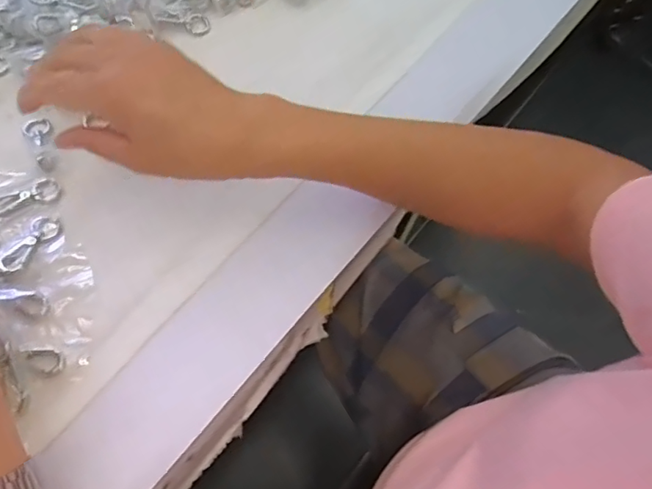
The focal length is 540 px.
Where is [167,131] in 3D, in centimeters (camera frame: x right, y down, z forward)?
(-10.4, -7.5, 34.9)

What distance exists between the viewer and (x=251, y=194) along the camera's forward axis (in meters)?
0.43

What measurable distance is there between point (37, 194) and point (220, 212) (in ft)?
0.49

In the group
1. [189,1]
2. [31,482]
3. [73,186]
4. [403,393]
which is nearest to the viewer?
[31,482]

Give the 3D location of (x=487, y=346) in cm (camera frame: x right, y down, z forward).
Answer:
(16.3, 10.3, 55.9)

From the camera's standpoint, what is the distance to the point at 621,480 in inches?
9.31

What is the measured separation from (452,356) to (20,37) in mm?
516

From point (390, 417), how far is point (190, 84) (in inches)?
16.49

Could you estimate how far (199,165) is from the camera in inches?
14.34

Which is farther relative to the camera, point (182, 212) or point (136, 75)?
point (182, 212)

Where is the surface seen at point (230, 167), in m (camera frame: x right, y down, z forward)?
(-0.066, -0.054, 0.372)

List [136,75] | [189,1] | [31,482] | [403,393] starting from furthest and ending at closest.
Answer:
[403,393] → [189,1] → [136,75] → [31,482]

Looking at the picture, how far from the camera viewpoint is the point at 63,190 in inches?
16.83

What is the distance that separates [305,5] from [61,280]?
35.0cm

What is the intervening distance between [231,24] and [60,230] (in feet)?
0.85

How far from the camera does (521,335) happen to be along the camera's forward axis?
58.9 cm

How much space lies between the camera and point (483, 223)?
413 millimetres

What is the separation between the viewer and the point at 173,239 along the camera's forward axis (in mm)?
422

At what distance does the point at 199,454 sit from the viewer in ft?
1.27

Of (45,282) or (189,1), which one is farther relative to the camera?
(189,1)

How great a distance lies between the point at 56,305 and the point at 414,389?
35.4 cm

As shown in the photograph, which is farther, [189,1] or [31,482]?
[189,1]

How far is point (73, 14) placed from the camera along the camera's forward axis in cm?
44.5
